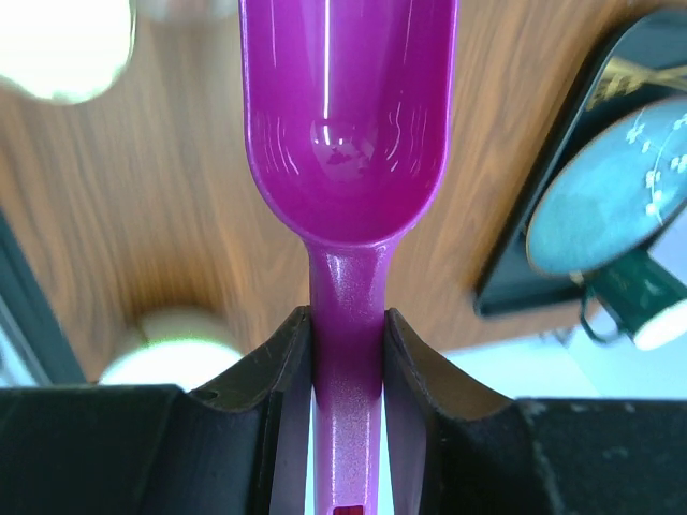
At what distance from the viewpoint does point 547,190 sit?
38.1 centimetres

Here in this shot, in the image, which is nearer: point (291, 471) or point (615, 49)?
point (291, 471)

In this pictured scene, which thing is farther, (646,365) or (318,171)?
(646,365)

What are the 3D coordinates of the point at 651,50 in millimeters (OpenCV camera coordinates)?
(240, -172, 336)

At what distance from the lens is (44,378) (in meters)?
0.39

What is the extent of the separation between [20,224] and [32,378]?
0.17 meters

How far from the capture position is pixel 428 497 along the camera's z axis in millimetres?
64

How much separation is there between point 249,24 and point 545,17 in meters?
0.27

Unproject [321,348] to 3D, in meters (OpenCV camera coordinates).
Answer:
(-0.009, 0.025, 0.126)

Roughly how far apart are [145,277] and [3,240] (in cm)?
9.7

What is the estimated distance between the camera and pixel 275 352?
100 mm

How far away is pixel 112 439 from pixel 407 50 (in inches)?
4.58

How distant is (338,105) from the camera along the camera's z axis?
4.77 inches

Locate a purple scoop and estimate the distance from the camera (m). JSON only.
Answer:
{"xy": [346, 129], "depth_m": 0.123}

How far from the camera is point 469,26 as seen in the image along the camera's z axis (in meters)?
0.28

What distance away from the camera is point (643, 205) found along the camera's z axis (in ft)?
1.53

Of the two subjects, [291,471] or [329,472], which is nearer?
[291,471]

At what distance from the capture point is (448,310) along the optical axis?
0.52 metres
